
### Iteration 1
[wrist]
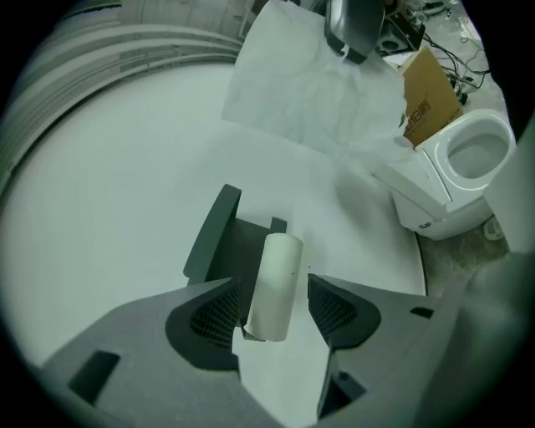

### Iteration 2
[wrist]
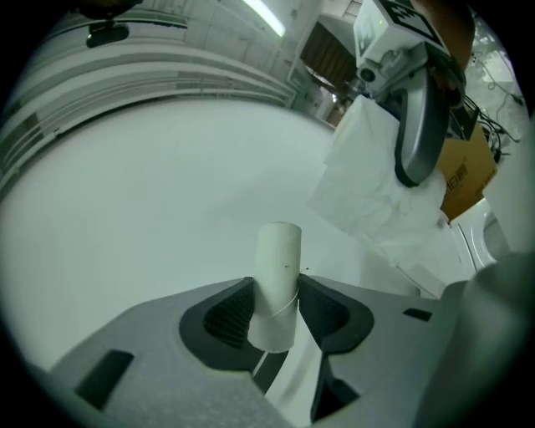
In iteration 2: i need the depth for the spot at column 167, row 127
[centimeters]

43.1 centimeters

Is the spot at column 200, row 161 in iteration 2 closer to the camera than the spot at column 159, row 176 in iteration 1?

no

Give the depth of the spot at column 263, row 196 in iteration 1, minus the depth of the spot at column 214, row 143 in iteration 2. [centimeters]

-16.9 centimeters

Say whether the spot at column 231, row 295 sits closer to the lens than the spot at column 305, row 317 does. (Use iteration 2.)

yes

